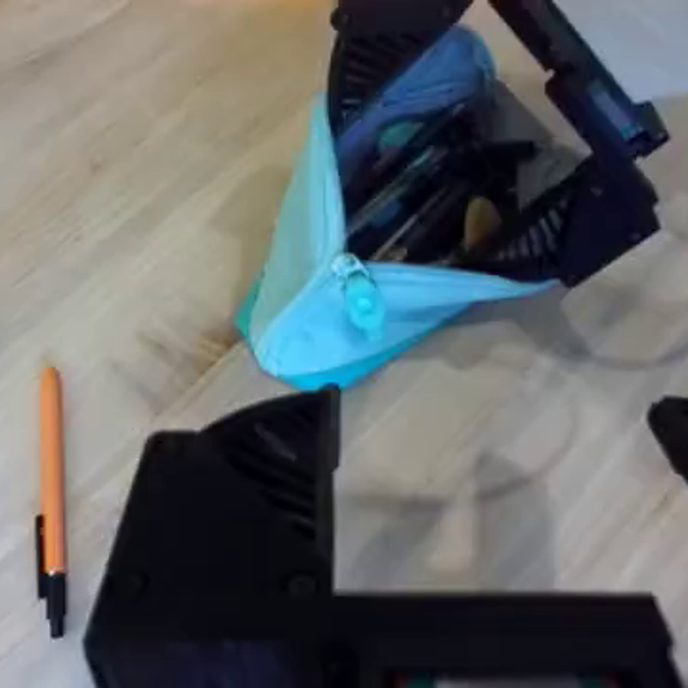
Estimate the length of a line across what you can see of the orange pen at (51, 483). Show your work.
True span ≈ 14.6 cm
Edge pixels: (51, 367), (51, 637)
Apparent span = 637 - 367 = 270 px
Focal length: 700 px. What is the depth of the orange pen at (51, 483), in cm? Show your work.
Distance from the camera = focal length × true span / apparent span = 700 × 14.6 / 270 = 37.9 cm
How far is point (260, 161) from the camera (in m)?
0.46
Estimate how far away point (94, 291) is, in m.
0.42
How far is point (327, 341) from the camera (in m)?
0.38
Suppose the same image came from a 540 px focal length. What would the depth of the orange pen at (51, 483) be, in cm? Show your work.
Distance from the camera = focal length × true span / apparent span = 540 × 14.6 / 270 = 29.2 cm
